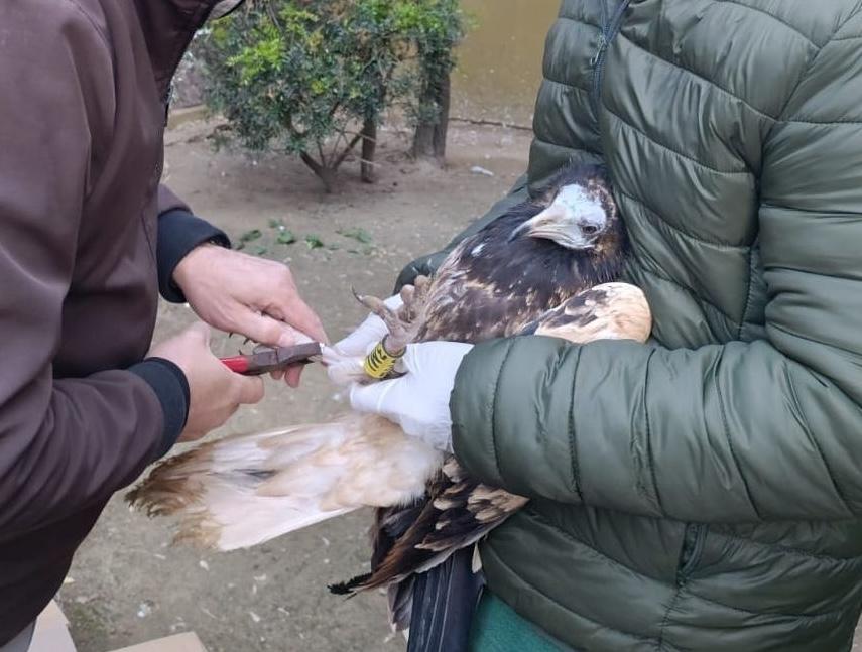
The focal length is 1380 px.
Can you estimate how wide the white latex glove at pixel <417, 392> actually is? 10 cm
How far is the red-handled pliers at pixel <273, 359> to the white latex glove at pixel <417, 392>? 17 cm
I want to know how far the red-handled pliers at pixel <273, 359> is from the camera. 136 cm
